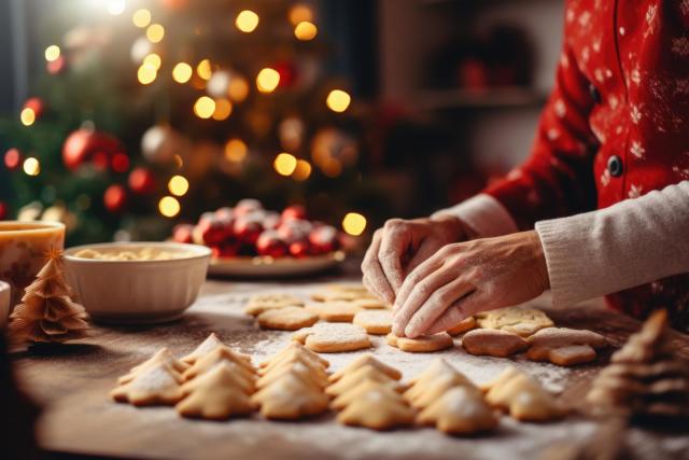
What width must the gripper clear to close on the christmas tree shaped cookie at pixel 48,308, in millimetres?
approx. 91 mm
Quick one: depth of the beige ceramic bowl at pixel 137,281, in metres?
approx. 1.155 m
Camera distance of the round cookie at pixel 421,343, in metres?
approx. 1.080 m
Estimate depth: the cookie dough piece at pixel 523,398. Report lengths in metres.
approx. 0.898 m
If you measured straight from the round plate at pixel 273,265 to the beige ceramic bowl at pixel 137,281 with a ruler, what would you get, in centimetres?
approx. 30.4 cm
